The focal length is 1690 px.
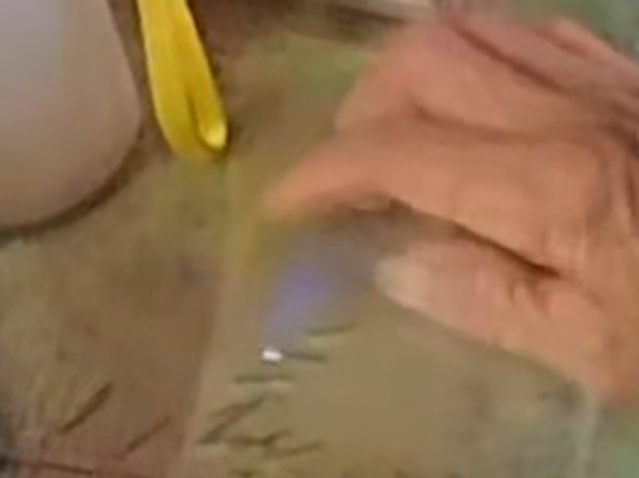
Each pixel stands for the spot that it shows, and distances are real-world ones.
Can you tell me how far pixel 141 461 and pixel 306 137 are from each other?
0.095 m

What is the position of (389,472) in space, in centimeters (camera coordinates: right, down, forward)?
(1.5, 5.1, 37.1)

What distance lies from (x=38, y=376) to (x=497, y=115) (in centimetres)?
11.9

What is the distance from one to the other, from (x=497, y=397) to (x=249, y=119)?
10.1 centimetres

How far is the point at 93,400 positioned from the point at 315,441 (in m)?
0.051

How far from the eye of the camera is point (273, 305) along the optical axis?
39.7 cm

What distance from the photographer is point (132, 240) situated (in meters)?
0.414

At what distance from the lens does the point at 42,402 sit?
1.281ft

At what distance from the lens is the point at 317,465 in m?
0.374

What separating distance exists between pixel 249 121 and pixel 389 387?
0.273ft

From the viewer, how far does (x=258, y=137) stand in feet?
1.388

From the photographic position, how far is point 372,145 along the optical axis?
1.228 ft

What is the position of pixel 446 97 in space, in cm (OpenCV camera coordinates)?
(2.8, -3.1, 37.4)

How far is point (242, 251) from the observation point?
40.6 cm

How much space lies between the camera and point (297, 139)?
0.425 metres

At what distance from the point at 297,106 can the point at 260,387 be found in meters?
0.080

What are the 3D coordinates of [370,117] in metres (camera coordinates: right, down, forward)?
(0.011, -0.027, 0.382)

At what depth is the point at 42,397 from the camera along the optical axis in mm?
391
